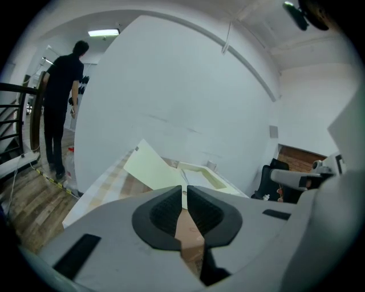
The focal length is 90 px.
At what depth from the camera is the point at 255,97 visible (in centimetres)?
84.7

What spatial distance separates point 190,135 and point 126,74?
0.716 metres

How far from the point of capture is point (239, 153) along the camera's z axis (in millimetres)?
924

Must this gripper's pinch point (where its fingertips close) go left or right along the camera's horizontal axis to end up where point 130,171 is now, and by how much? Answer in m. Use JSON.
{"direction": "left", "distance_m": 0.128}

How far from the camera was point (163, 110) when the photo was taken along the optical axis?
0.612m

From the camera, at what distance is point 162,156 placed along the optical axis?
68.2cm

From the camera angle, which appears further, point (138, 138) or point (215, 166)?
point (215, 166)

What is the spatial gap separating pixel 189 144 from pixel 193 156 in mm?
113

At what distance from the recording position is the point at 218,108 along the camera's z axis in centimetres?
72.9

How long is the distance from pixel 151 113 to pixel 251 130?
3.740 ft

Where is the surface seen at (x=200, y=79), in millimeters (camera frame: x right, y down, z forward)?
(144, -567, 627)

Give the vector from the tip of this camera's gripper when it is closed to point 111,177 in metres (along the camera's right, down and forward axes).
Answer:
(-0.278, 0.071, 0.148)

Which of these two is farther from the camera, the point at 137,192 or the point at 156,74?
the point at 156,74

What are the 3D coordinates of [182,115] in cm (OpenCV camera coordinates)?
(-1.1, -23.2, 65.7)

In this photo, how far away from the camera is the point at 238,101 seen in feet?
2.546

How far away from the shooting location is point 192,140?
2.371ft

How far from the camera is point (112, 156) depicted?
0.571 m

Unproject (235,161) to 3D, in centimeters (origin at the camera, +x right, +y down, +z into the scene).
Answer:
(61.4, 19.5, 92.8)

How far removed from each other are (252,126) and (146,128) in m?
1.187

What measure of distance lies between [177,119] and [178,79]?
1.077ft

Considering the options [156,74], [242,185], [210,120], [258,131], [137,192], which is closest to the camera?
[137,192]

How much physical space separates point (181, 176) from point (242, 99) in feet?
3.290

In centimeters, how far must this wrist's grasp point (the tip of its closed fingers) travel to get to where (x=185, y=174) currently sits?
41.1

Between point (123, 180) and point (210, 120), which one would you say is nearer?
point (123, 180)

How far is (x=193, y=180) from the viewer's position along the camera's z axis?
463 millimetres

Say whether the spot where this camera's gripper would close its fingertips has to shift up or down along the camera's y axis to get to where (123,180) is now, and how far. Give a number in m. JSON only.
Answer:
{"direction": "down", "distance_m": 0.082}

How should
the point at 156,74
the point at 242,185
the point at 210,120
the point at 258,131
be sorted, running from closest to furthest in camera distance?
the point at 156,74 → the point at 210,120 → the point at 258,131 → the point at 242,185
